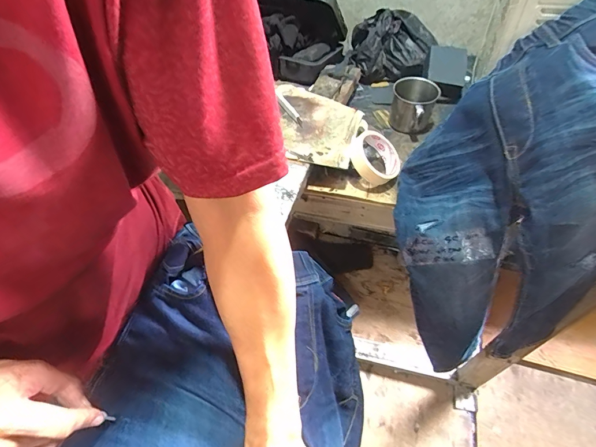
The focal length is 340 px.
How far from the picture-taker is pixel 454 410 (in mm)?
1102

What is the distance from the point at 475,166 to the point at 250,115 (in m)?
0.36

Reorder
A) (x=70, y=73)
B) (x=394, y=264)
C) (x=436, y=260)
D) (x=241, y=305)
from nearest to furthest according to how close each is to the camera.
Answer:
(x=70, y=73), (x=241, y=305), (x=436, y=260), (x=394, y=264)

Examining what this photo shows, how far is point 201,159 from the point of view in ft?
0.77

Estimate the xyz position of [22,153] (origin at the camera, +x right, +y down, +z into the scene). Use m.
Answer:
(-0.152, -0.039, 0.187)

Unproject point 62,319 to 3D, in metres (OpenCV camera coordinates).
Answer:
(-0.229, 0.093, 0.329)

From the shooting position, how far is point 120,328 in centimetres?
39.8

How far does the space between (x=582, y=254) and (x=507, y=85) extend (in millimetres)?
245

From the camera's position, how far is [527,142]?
0.40m

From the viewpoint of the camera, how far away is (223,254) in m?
0.29

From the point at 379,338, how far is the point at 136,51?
1236mm

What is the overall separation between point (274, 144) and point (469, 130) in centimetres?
34.1

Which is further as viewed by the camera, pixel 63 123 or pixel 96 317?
pixel 96 317

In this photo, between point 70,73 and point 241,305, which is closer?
point 70,73

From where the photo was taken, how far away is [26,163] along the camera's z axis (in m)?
0.19

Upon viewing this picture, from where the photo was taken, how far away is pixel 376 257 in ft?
4.75

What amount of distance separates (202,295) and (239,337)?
0.322 ft

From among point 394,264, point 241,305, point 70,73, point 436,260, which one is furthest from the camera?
point 394,264

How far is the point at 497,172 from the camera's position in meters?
0.44

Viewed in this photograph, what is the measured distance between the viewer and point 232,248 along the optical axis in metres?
0.28

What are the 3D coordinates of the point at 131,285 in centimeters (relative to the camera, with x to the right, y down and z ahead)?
(-19.6, 7.3, 39.8)

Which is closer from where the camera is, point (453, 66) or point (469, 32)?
point (453, 66)

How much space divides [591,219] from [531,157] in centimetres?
10.8
